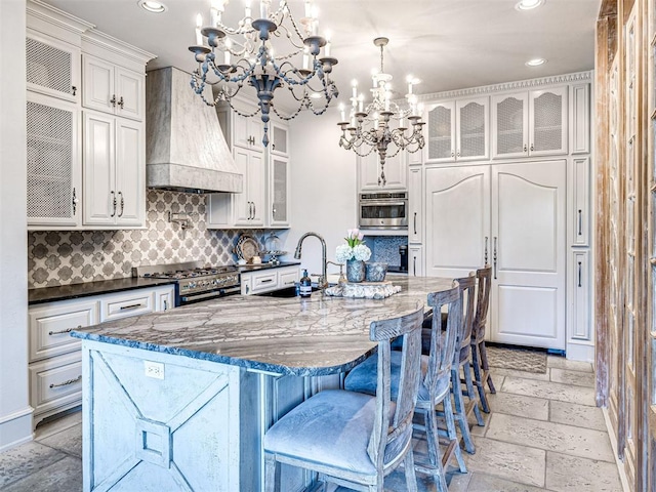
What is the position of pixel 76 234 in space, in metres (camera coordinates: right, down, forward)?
(-2.06, -0.10, 3.71)

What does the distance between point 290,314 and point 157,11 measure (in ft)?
7.66

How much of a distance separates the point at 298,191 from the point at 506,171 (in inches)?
98.9

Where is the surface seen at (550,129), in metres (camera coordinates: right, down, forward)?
(2.23, -1.16, 4.52)

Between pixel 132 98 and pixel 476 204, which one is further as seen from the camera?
pixel 476 204

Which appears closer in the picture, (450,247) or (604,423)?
(604,423)

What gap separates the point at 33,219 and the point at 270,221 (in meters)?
2.80

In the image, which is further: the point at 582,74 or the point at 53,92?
the point at 582,74

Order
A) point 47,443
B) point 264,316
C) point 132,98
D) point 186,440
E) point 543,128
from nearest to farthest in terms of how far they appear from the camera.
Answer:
point 186,440
point 264,316
point 47,443
point 132,98
point 543,128

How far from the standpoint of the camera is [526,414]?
3.11 meters

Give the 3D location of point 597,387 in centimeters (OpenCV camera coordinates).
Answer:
(193, 102, 324)

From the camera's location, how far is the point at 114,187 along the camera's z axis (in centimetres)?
360

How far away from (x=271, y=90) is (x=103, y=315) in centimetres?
215

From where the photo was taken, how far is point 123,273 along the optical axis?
13.4 ft

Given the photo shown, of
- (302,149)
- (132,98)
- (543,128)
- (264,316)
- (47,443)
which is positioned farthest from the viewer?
(302,149)

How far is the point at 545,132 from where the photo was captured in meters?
4.54

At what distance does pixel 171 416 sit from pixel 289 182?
14.4 feet

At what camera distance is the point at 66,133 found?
10.6 feet

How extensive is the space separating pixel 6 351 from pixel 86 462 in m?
1.11

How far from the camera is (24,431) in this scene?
8.86 feet

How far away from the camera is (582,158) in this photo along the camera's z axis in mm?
4391

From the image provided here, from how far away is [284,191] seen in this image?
19.0 feet

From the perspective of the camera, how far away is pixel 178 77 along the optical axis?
163 inches
